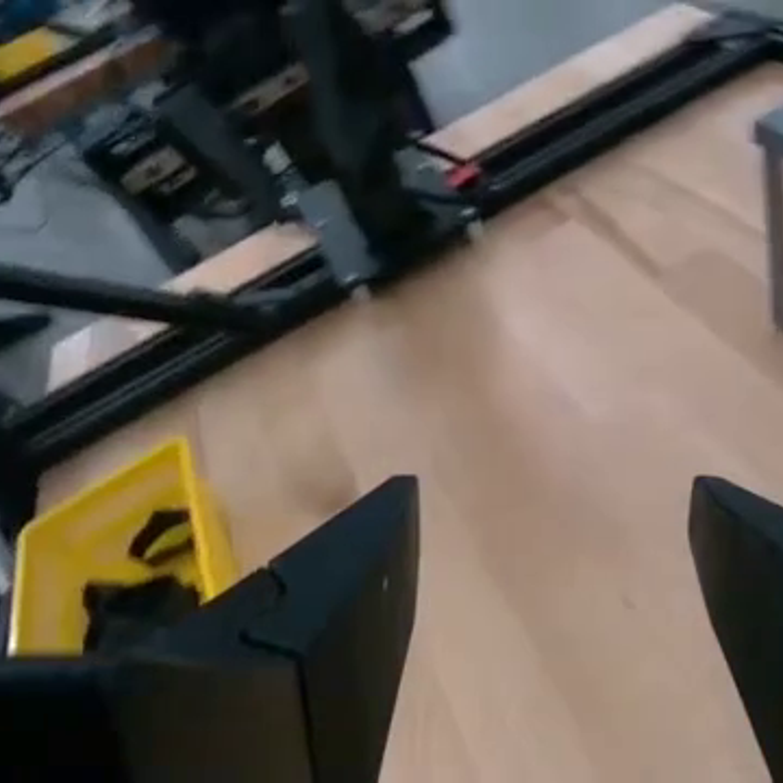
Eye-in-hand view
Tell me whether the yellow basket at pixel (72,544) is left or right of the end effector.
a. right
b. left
b. left
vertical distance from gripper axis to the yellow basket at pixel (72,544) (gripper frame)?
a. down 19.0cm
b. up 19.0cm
a. down 19.0cm
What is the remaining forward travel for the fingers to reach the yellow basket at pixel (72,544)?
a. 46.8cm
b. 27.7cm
b. 27.7cm
